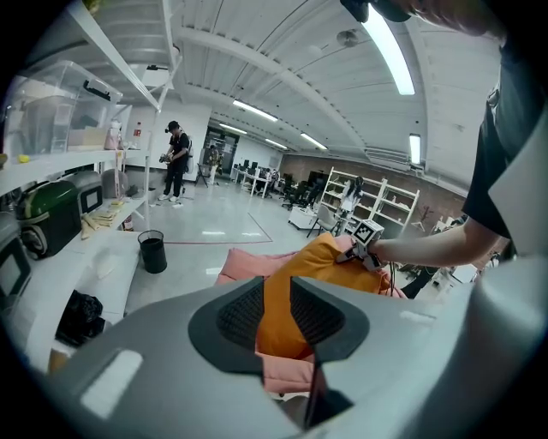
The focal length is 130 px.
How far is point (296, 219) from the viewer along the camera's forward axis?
3034 mm

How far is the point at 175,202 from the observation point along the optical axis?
2.320 m

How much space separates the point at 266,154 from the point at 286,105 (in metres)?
2.764

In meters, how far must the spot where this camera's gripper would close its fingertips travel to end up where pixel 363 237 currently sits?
0.371

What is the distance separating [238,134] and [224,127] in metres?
0.659

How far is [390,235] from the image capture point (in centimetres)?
287.2

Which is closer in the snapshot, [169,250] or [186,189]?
[169,250]

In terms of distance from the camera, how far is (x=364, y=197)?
3671 millimetres

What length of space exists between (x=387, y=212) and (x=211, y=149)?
6353mm

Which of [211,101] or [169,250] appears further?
[211,101]

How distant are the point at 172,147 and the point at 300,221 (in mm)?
3286

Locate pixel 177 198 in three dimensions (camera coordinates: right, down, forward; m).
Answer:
(-2.214, -0.373, 2.479)

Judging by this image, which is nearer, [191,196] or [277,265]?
[277,265]

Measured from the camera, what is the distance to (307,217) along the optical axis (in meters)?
2.928

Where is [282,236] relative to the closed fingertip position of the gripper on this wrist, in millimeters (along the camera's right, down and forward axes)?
(101, 352, 2344)

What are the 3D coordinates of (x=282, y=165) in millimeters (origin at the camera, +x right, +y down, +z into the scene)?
(318, -2400, 6067)

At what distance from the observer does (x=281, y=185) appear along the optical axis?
5715mm

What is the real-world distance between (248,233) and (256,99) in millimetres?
3401

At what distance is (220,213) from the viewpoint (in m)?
2.571

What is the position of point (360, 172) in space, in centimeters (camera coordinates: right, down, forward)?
(289.9, -147.0, 392.1)

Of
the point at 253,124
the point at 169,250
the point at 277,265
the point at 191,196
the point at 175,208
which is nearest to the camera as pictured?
the point at 277,265

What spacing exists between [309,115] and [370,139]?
1788mm

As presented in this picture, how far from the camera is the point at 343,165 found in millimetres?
4394

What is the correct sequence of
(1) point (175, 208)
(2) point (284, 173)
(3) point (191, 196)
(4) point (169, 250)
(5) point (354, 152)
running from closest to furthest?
(4) point (169, 250) < (1) point (175, 208) < (3) point (191, 196) < (5) point (354, 152) < (2) point (284, 173)

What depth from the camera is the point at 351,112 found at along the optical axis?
2.100 metres

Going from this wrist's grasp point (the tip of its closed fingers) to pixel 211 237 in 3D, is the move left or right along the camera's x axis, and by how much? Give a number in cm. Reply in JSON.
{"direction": "left", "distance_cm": 93.9}

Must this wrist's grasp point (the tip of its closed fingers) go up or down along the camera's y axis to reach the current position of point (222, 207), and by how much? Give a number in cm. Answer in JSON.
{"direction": "up", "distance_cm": 24.3}
